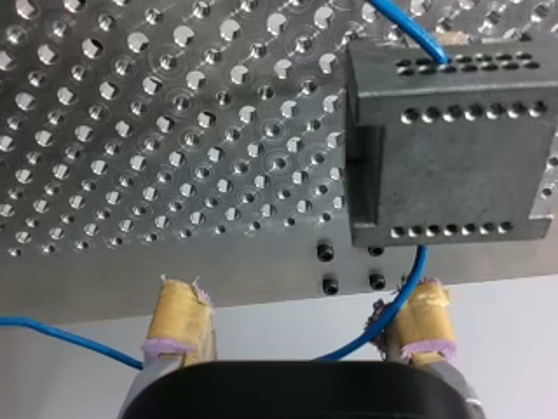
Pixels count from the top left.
Input: For a two-finger grasp, how wide is the grey connector block? A rough figure will do.
Output: 5 centimeters
Input: Could you estimate how far the grey connector block is from the camera? A rough figure will do.
Output: 10 centimeters
